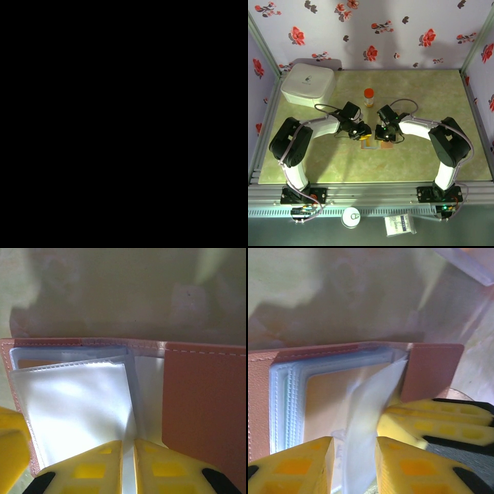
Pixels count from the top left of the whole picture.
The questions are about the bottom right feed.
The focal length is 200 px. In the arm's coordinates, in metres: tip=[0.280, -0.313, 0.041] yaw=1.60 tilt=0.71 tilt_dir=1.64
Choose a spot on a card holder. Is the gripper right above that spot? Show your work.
Card holder: at (252, 402)
Spot straight below the gripper: (336, 417)
Gap right in the picture ≈ -0.035 m
Gap up in the picture ≈ 0.022 m
Picture right, in the arm's axes = (cos(yaw), sin(yaw)) = (cos(1.60), sin(1.60)) = (-0.029, 1.000)
Picture up, in the arm's axes = (-sin(yaw), cos(yaw)) = (-1.000, -0.029)
Move = gap right · picture right + gap up · picture up = -0.035 · (-0.029, 1.000) + 0.022 · (-1.000, -0.029) = (-0.021, -0.036) m
New position = tip + move = (0.280, -0.313) + (-0.021, -0.036) = (0.259, -0.349) m
Length of the move = √((-0.021)² + (-0.036)²) = 0.042 m
Lined up (within 0.02 m)? 0.042 ≥ 0.02, so no
